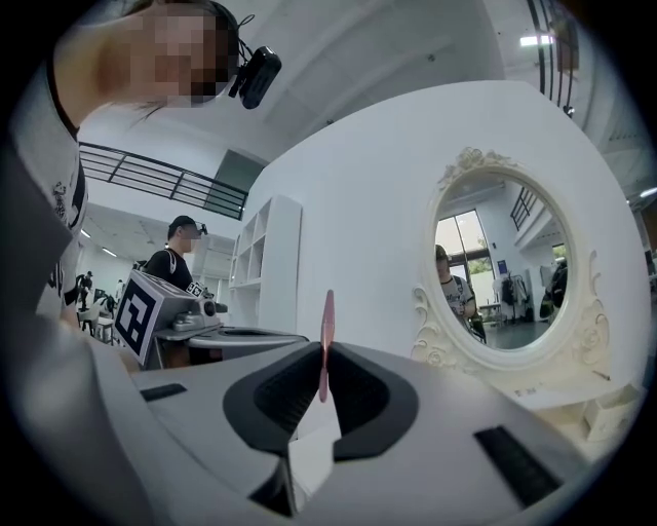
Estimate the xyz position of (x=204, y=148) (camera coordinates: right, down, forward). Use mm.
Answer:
(-3161, -2882, 2806)

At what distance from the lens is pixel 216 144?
3.005m

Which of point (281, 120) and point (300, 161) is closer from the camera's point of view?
point (300, 161)

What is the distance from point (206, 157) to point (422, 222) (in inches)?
187.53

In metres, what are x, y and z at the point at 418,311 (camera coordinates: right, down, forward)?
(0.293, 0.166, 0.450)

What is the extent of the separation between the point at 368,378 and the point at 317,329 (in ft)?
2.610

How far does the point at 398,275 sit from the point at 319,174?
0.985 metres

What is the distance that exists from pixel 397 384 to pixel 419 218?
595 millimetres

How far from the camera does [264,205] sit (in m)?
1.103

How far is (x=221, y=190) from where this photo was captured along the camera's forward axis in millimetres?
2986

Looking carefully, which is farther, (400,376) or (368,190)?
(368,190)

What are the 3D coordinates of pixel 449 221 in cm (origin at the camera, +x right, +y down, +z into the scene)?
(41.2, -13.5, 44.1)

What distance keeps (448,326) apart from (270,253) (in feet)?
3.064

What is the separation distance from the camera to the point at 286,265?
38.92 inches

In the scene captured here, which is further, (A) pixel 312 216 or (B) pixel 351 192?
(A) pixel 312 216

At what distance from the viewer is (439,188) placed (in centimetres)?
44.4

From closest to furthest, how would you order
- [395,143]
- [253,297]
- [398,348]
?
[398,348] → [395,143] → [253,297]

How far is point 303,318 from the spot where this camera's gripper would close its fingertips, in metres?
0.860

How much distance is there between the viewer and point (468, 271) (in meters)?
0.391

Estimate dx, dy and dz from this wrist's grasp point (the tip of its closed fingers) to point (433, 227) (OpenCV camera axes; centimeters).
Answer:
(35.6, -16.3, 34.3)

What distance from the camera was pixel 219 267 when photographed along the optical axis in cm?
328.1

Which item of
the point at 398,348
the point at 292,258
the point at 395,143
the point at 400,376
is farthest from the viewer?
the point at 292,258

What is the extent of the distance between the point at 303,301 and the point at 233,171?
162.83 inches

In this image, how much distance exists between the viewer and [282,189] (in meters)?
1.623

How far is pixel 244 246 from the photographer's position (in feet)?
4.432

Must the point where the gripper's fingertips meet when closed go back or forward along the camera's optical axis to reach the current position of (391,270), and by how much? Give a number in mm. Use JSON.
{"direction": "forward", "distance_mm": 461}

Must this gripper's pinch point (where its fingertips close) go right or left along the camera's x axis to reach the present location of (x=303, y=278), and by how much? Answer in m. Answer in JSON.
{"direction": "left", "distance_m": 0.152}
